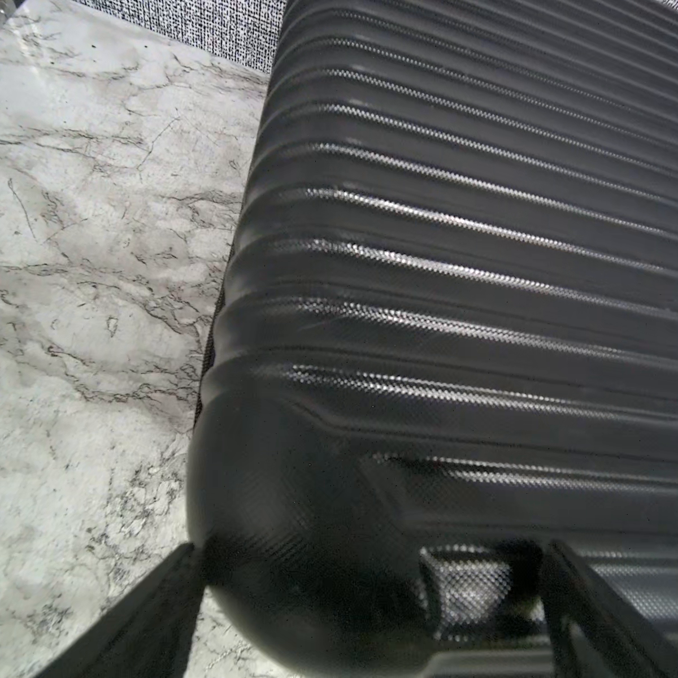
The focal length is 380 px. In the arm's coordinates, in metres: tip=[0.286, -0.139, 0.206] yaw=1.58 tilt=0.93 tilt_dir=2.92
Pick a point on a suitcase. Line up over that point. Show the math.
Suitcase: at (552, 328)
Where the gripper would land: (361, 559)
Gap right in the picture ≈ 0.066 m
Gap up in the picture ≈ 0.065 m
Picture right, in the arm's axes = (cos(yaw), sin(yaw)) = (cos(1.58), sin(1.58)) = (-0.009, 1.000)
Picture up, in the arm's axes = (-sin(yaw), cos(yaw)) = (-1.000, -0.009)
Move = gap right · picture right + gap up · picture up = 0.066 · (-0.009, 1.000) + 0.065 · (-1.000, -0.009) = (-0.066, 0.065) m
Target = tip + move = (0.286, -0.139) + (-0.066, 0.065) = (0.220, -0.074) m
Length of the move = √((-0.066)² + 0.065²) = 0.093 m
Lined up before moving (within 0.02 m)? 0.093 ≥ 0.02, so no
